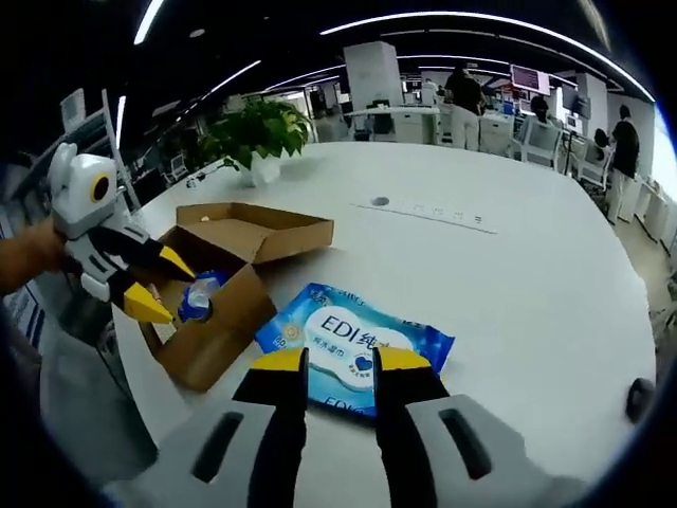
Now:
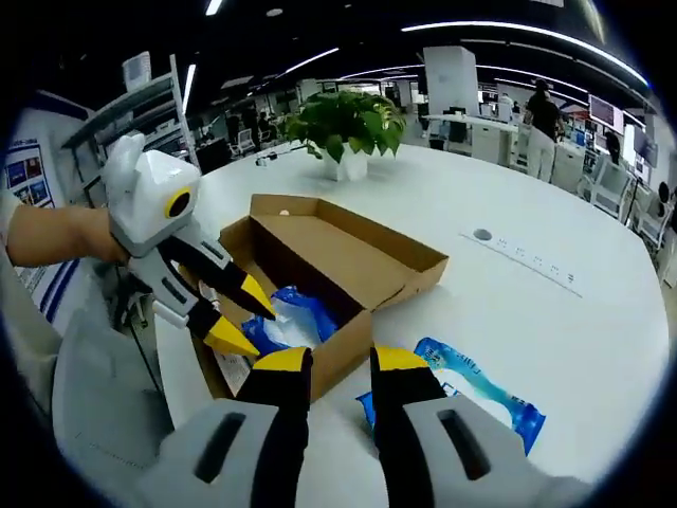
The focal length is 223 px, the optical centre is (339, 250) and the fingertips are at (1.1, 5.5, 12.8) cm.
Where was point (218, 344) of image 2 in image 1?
[134, 306]
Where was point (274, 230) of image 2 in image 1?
[195, 230]
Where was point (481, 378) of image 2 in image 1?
[366, 308]
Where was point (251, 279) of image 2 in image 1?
[168, 250]
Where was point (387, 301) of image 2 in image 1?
[259, 252]
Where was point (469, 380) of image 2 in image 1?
[354, 312]
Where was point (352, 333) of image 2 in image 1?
[240, 282]
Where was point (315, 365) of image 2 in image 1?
[216, 313]
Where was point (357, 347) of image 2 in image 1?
[249, 295]
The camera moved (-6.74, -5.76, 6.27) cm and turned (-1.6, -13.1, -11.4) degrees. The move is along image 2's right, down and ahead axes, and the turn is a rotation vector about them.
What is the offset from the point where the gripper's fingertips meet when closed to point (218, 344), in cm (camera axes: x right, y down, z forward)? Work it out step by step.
Same point in image 1: (134, 306)
Lens distortion: too large to triangulate
Estimated depth ≈ 15.0 cm
Right of the camera ≈ -9.8 cm
Down from the camera ≈ 7.6 cm
Offset = (right, down, depth) - fingertips = (-9.8, 7.6, 15.0) - (1.1, 5.5, 12.8) = (-10.9, 2.1, 2.2) cm
Is that point where the fingertips would close? no
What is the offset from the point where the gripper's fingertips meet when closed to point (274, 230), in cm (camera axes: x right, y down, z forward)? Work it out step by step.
Same point in image 1: (195, 230)
Lens distortion: too large to triangulate
Estimated depth ≈ 32.1 cm
Right of the camera ≈ -9.7 cm
Down from the camera ≈ -3.0 cm
Offset = (right, down, depth) - fingertips = (-9.7, -3.0, 32.1) - (1.1, 5.5, 12.8) = (-10.8, -8.5, 19.3) cm
Is that point where the fingertips would close? no
